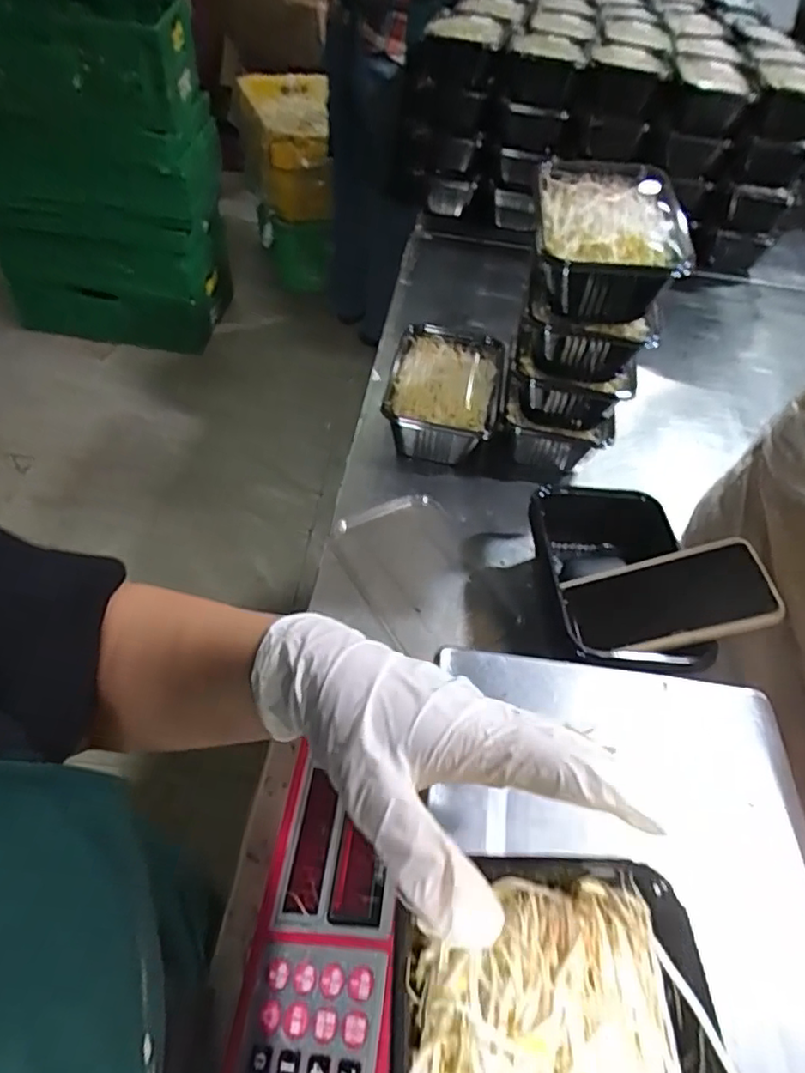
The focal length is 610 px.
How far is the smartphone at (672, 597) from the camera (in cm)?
48.5
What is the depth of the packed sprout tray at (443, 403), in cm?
68.9
